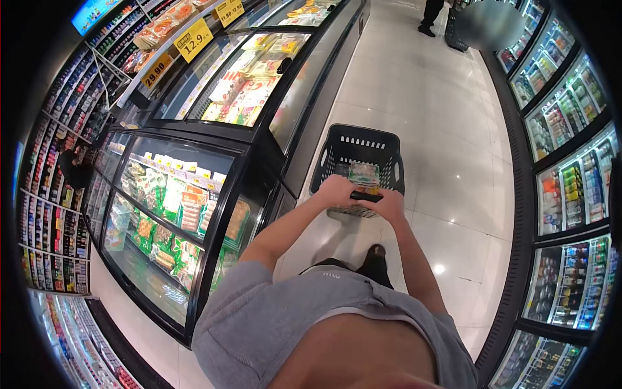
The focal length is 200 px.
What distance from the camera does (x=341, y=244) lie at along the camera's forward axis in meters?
1.371

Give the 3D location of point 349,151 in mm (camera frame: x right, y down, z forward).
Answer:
(188, -319, 1194)

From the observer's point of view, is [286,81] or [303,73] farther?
[303,73]

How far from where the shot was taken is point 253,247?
37.6 cm

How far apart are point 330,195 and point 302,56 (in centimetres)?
71.5

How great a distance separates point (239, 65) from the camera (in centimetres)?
100.6

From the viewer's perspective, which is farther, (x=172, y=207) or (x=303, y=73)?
(x=303, y=73)

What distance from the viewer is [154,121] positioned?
2.232ft

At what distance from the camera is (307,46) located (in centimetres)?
75.5

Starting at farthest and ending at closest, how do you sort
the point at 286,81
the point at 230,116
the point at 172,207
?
the point at 230,116, the point at 172,207, the point at 286,81

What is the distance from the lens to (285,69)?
0.728 m

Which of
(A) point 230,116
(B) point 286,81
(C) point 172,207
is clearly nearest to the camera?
(B) point 286,81

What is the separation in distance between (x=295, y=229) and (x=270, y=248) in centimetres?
8.3

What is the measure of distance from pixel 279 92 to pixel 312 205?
52.0 centimetres

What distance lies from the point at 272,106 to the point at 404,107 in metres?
1.334

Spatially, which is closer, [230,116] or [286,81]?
[286,81]

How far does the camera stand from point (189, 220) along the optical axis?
85.3 cm

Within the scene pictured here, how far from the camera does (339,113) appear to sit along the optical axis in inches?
57.93

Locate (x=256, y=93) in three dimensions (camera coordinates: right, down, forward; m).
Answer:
(-0.389, -0.671, 1.047)

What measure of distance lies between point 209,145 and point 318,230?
2.928 feet

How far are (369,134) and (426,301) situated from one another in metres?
0.880

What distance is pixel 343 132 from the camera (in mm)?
1042

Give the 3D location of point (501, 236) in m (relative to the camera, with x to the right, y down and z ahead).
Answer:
(1.400, 0.258, 1.022)
